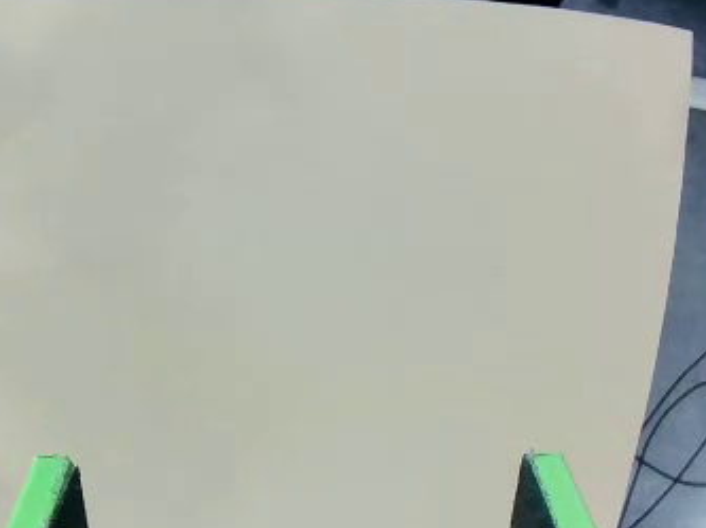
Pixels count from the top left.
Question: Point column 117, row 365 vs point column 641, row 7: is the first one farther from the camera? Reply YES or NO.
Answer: NO

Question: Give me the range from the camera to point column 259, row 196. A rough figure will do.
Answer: approx. 582 millimetres

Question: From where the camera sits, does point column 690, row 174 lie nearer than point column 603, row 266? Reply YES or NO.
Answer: NO

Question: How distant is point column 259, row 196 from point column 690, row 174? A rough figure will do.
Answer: approx. 1049 millimetres

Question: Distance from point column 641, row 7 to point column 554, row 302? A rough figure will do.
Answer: approx. 1109 millimetres

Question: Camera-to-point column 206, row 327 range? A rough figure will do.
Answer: approx. 583 millimetres

